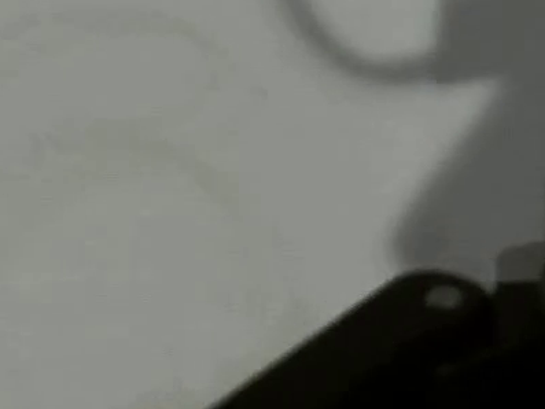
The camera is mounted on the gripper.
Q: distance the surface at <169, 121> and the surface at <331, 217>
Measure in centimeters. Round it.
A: Best guess: 6 centimeters.
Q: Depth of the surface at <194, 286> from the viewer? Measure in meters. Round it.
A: Its depth is about 0.30 meters.
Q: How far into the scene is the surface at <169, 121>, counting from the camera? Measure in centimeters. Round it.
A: 31 centimeters, roughly.
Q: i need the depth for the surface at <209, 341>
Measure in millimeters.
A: That's 294 millimeters.
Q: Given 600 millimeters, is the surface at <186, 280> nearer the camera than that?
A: yes
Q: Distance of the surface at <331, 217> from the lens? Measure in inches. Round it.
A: Roughly 12 inches.
